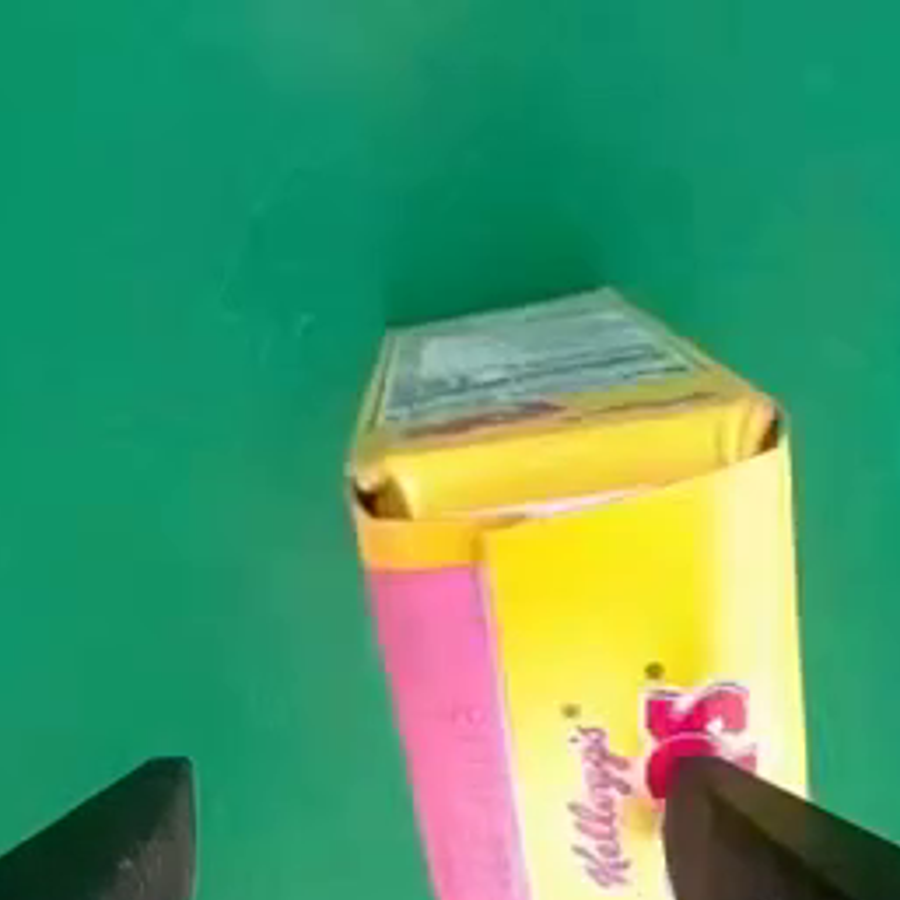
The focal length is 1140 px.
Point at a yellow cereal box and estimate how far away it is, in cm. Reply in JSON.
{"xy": [586, 667], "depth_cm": 11.2}
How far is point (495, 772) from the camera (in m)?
0.119
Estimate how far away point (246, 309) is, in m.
0.230
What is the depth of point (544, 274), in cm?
22.0
